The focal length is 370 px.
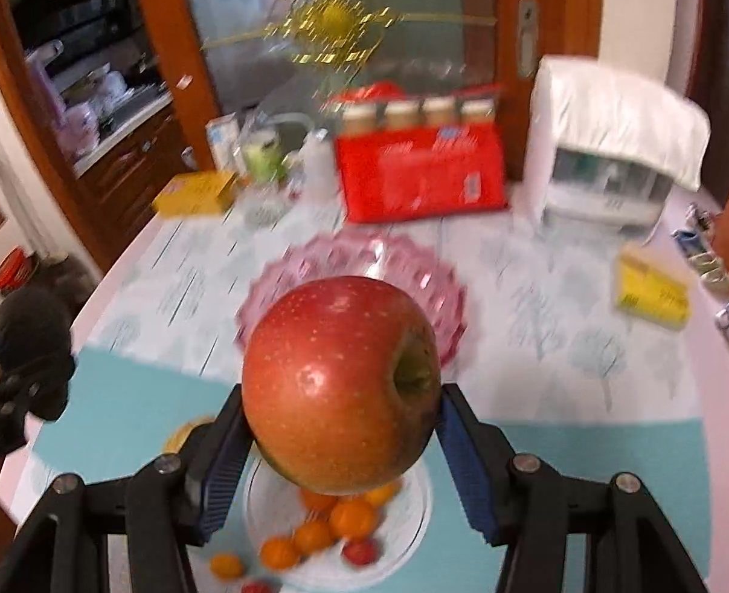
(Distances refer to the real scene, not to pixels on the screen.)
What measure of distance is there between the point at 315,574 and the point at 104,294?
618 millimetres

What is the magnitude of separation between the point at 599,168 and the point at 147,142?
5.900 ft

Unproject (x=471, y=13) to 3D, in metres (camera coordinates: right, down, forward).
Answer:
(0.199, -0.503, 0.497)

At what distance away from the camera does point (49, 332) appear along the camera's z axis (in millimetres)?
145

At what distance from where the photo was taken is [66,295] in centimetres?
125.9

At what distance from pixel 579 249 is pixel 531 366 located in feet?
0.860

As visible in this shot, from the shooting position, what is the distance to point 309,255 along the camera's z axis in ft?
1.701

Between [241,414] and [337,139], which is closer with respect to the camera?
[241,414]

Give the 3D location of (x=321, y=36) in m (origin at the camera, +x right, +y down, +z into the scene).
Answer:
(-0.075, -0.492, 0.570)

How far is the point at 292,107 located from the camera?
71.6cm

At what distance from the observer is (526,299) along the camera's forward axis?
49.9 centimetres

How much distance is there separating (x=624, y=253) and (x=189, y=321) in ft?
2.225

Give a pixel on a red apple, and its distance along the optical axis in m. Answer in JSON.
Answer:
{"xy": [342, 385], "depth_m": 0.082}

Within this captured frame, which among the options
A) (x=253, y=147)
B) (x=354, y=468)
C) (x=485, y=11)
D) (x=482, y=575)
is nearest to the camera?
(x=354, y=468)

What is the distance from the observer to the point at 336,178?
69.5cm

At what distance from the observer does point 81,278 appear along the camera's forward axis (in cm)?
133.8

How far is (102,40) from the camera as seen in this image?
4.514 feet

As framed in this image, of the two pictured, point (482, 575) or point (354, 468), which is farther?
point (482, 575)
